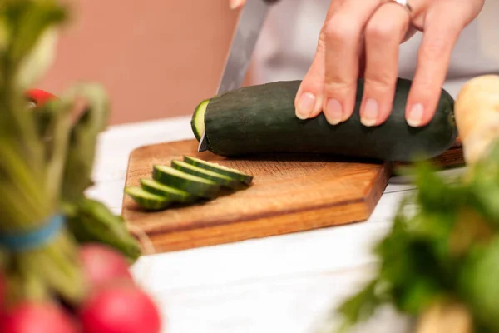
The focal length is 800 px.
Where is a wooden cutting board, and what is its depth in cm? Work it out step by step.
Position in the image: (264, 200)
Endpoints: (122, 210), (461, 162)
Size in the image = √((461 - 122)² + (210 - 162)²) = 342 px
True size ≈ 24.0 cm
Depth = focal length · true size / size in the image = 800 · 24.0 / 342 = 56.1 cm
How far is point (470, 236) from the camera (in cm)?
38.5
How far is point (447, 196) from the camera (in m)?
0.392
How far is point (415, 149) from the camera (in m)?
0.590
